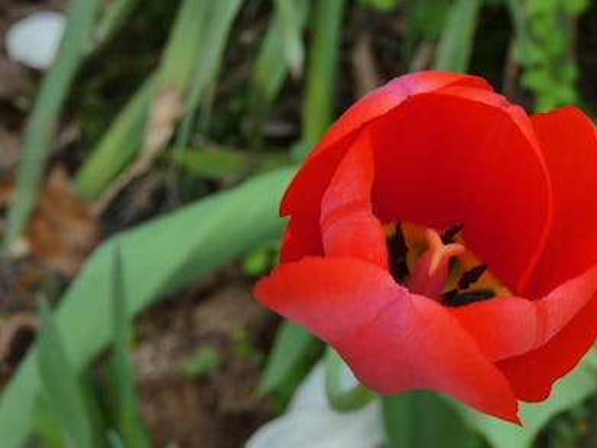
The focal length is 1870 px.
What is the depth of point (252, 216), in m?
0.47
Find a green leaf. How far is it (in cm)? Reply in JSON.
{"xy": [463, 20], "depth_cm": 58.2}
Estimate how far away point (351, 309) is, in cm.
31.9
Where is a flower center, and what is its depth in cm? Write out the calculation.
Pixel: (438, 265)
Endpoints: (385, 233), (509, 294)
Span in pixels = √((509 - 385)² + (294 - 233)²) = 138 px
Actual span ≈ 2.8 cm
Depth = focal length × actual span / span in pixels = 1870 × 2.8 / 138 = 37.9 cm
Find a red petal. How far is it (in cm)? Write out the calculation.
Pixel: (573, 242)
Endpoints: (542, 398), (588, 120)
Span in pixels = √((588 - 542)² + (398 - 120)²) = 282 px
Actual span ≈ 5.2 cm
Depth = focal length × actual span / span in pixels = 1870 × 5.2 / 282 = 34.5 cm
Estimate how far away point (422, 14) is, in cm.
60.5
